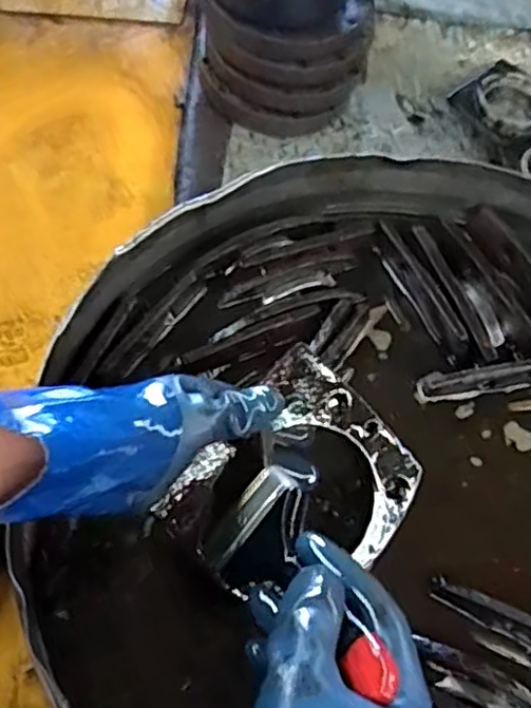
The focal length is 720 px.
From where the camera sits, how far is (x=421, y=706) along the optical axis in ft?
1.009

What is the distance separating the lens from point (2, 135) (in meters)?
1.174

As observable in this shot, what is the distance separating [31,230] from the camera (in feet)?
3.697

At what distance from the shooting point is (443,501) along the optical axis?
0.543 meters

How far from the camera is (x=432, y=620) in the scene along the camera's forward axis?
49.7cm

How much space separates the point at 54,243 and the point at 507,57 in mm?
812

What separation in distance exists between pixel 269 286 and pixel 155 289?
0.097 metres

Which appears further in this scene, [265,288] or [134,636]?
[265,288]

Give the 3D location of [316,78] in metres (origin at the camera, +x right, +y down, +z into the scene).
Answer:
(0.073, -0.407, 1.130)

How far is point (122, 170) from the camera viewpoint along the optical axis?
117.6cm

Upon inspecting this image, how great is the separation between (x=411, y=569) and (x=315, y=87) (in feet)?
2.754

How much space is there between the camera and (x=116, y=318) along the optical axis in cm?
56.7

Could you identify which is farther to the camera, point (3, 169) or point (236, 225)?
point (3, 169)

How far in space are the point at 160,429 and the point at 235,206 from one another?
27.6 cm

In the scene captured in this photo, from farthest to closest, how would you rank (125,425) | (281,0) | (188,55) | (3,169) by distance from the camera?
1. (188,55)
2. (3,169)
3. (281,0)
4. (125,425)

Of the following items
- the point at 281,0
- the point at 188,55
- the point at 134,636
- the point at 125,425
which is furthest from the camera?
the point at 188,55

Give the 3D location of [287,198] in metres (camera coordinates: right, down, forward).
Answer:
(0.018, -0.133, 0.645)

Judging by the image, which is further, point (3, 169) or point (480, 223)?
point (3, 169)

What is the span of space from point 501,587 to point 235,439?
225mm

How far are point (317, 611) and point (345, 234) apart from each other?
383 millimetres

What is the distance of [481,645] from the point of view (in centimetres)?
48.9

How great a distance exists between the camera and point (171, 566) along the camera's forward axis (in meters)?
0.509

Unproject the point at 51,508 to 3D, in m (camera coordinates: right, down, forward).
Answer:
(-0.116, 0.084, 0.374)
